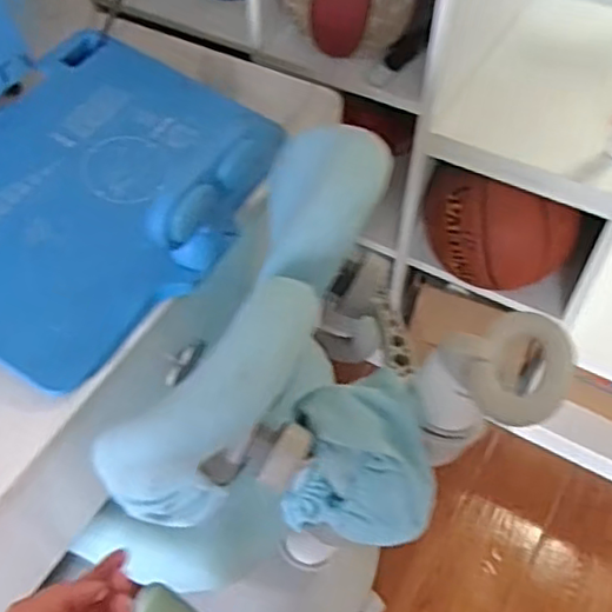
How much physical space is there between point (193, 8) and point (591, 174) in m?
0.70

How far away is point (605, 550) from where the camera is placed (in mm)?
1367

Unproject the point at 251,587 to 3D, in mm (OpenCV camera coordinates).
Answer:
(-89, 449, 1163)

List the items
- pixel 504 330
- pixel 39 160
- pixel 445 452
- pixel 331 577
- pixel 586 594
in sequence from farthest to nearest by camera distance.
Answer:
1. pixel 586 594
2. pixel 331 577
3. pixel 39 160
4. pixel 445 452
5. pixel 504 330

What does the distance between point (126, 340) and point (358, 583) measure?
686mm

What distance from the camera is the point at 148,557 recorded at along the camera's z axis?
0.86 meters

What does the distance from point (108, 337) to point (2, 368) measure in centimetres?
11.5

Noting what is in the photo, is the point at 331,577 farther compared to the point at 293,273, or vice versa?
the point at 331,577

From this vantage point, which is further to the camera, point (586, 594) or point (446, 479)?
point (446, 479)

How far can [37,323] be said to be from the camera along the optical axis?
2.449ft

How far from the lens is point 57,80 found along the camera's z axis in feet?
3.03

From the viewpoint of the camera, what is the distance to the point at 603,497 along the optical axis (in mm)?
1411

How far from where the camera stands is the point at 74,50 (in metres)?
0.95

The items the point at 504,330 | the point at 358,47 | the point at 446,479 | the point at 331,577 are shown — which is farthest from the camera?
the point at 446,479

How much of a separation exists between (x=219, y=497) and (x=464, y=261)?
0.56 m

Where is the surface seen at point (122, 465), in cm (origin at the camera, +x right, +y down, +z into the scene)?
(-15.0, 13.0, 58.6)

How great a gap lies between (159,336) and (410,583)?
77.0cm

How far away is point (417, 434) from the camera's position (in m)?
0.69

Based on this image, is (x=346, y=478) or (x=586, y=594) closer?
(x=346, y=478)

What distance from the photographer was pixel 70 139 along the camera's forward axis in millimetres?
875

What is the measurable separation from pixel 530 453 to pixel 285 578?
1.896ft

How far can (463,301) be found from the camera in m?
1.24

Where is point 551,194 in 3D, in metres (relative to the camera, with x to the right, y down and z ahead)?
(0.335, -0.153, 1.036)
